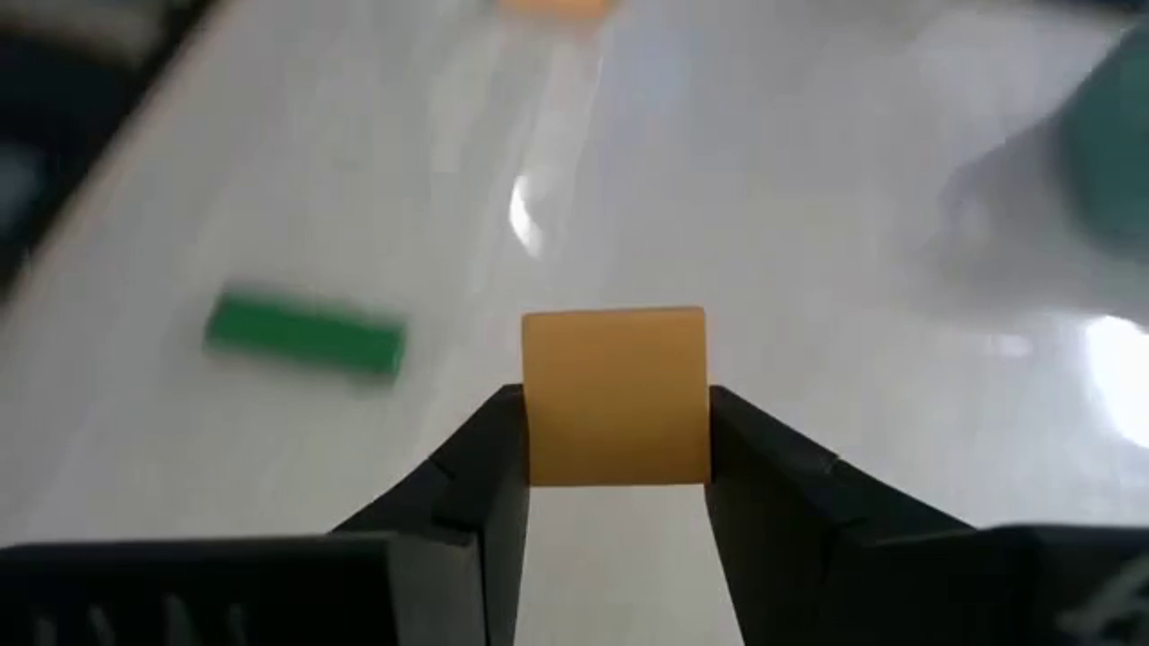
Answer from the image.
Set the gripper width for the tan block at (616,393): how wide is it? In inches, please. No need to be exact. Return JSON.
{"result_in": 1}
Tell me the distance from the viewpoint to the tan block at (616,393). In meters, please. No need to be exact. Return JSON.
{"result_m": 0.09}
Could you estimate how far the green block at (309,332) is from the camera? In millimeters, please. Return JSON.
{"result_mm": 223}
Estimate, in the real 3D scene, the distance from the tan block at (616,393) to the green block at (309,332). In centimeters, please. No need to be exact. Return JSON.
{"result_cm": 17}
